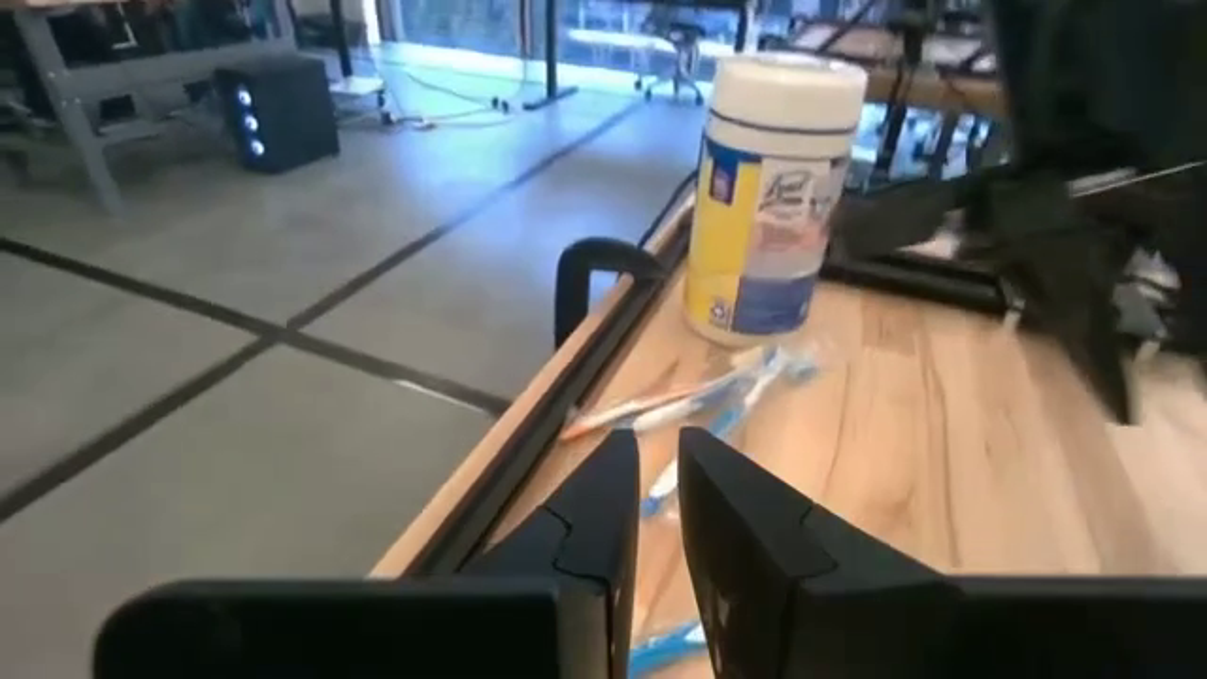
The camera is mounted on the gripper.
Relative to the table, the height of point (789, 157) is 156 millimeters.
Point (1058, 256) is 201 millimeters above the table.
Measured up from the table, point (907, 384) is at 0 millimeters.
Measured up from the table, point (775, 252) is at 86 millimeters.
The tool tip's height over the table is 194 millimeters.
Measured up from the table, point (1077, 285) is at 193 millimeters.
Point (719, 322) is 16 millimeters above the table.
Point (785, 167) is 149 millimeters above the table.
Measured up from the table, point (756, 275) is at 65 millimeters.
